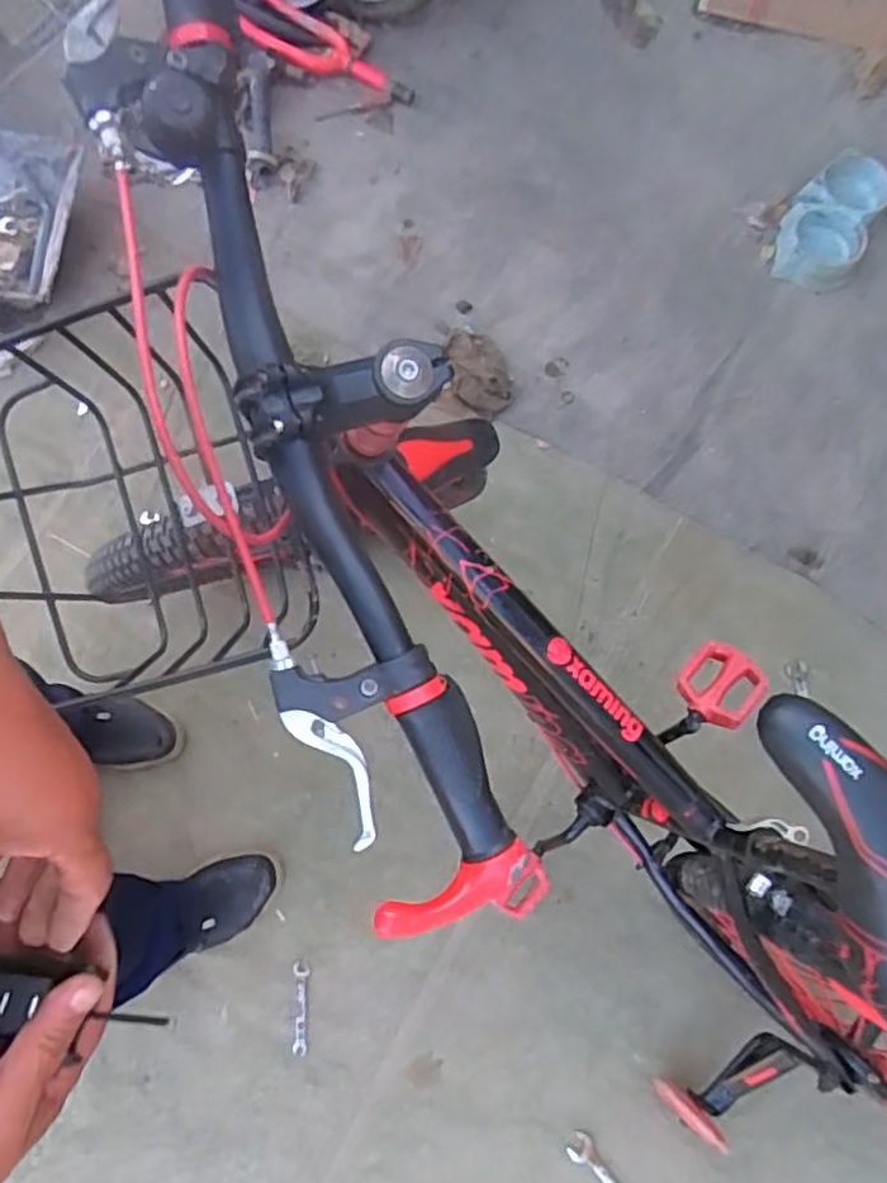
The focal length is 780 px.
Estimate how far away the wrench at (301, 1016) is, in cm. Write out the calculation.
Opposite edges: (301, 962), (300, 1058)
Actual size across the view ~ 13.1 cm
Size in pixels = sqrt((301 - 300)**2 + (1058 - 962)**2) = 96 px
Distance = focal length * actual size / size in pixels = 780 * 13.1 / 96 = 106.4 cm
